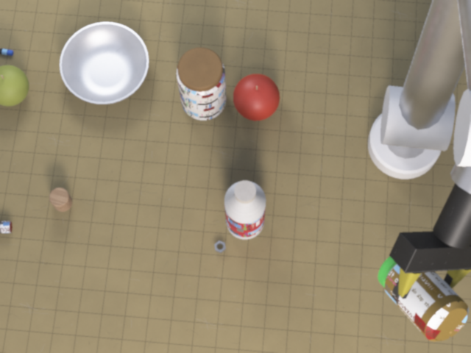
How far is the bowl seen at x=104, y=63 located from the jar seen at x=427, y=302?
The estimated distance from the jar seen at x=427, y=302 to the bowl seen at x=104, y=63 is 0.7 meters.
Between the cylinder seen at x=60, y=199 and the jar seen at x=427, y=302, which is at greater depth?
When the cylinder seen at x=60, y=199 and the jar seen at x=427, y=302 are compared by camera distance, the farther is the cylinder.
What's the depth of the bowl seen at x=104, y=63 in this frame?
In this image, the depth of the bowl seen at x=104, y=63 is roughly 1.5 meters.
